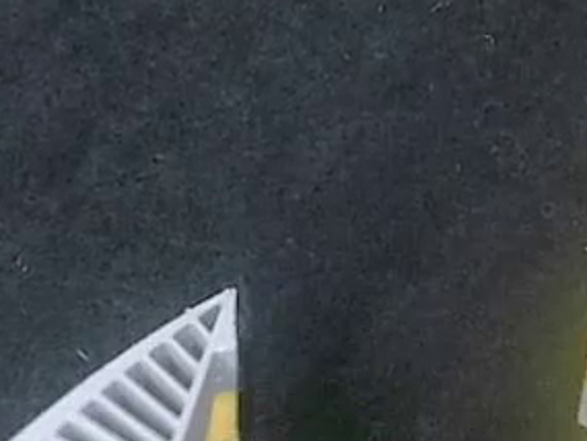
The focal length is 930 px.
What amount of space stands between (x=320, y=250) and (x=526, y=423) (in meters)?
0.044

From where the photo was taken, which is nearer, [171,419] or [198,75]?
[171,419]

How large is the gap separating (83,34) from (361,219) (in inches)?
2.20

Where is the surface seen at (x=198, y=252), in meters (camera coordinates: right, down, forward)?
(-0.015, 0.005, 0.153)

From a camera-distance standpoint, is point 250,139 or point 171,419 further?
point 250,139

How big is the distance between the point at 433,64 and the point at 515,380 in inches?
2.20

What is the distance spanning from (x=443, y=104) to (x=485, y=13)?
0.75 inches

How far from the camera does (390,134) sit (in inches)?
6.31

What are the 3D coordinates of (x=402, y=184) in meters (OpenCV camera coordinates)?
(0.019, -0.006, 0.159)

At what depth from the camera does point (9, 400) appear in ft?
0.481

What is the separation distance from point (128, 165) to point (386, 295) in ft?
0.156

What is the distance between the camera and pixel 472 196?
0.160 m

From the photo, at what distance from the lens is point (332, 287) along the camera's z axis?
155 millimetres

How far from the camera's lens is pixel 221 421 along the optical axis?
11.3 cm

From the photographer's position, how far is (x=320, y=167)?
158mm

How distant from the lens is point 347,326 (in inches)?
6.06

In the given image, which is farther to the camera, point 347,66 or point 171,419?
point 347,66

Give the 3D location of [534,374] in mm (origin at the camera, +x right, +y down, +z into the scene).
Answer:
(40, 26, 156)

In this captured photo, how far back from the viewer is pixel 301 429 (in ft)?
0.494

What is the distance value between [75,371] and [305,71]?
0.062 metres

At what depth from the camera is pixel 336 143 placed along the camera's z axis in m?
0.159
